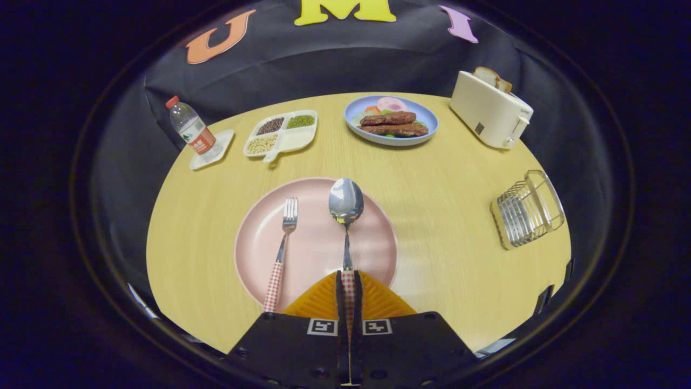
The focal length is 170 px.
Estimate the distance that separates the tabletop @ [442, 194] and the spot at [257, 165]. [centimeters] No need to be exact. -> around 35cm
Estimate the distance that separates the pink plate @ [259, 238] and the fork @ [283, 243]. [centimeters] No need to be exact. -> around 4cm
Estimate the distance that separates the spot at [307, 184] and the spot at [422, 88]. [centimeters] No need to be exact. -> around 64cm
